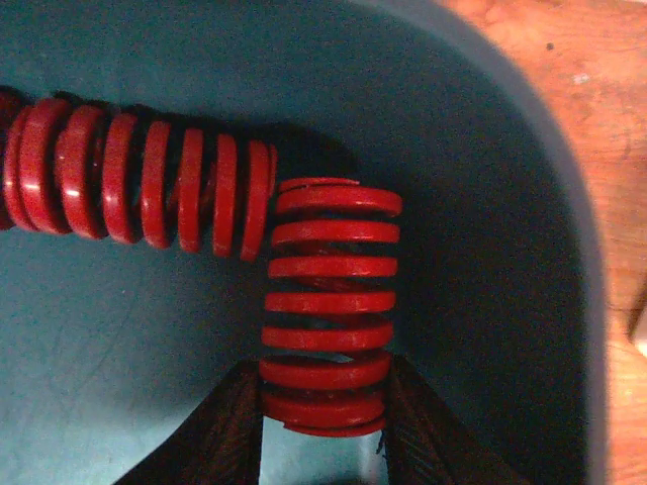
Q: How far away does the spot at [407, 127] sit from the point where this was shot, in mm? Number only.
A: 79
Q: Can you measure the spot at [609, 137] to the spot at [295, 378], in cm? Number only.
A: 15.8
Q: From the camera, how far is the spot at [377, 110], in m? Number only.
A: 0.078
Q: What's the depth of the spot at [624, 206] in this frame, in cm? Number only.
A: 15.6
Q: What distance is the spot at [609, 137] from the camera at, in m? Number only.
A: 0.155
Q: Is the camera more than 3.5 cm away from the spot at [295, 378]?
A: yep
